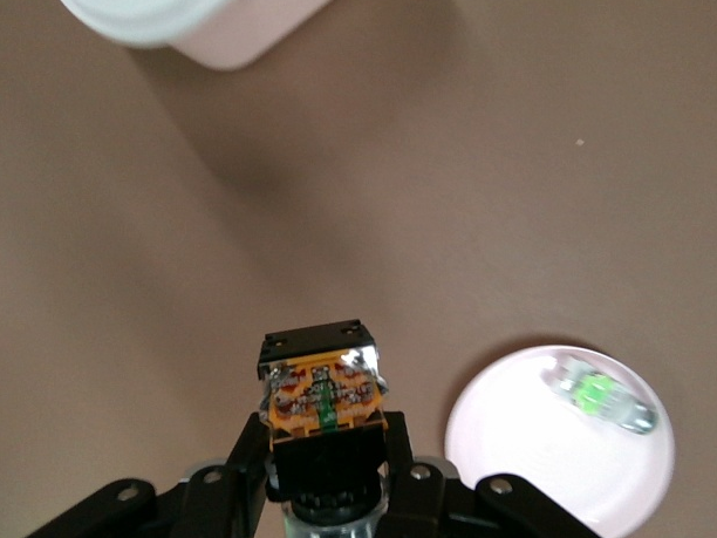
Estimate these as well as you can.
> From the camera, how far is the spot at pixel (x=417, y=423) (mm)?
Roughly 414 millimetres
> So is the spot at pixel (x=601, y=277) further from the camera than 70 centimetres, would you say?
No
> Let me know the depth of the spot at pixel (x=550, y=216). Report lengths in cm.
Roughly 38.7 centimetres
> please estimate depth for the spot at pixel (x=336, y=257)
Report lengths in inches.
Roughly 16.1 inches
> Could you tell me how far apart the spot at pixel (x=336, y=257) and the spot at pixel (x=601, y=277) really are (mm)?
Roughly 229 millimetres
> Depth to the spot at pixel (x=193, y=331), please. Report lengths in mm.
Roughly 428 millimetres
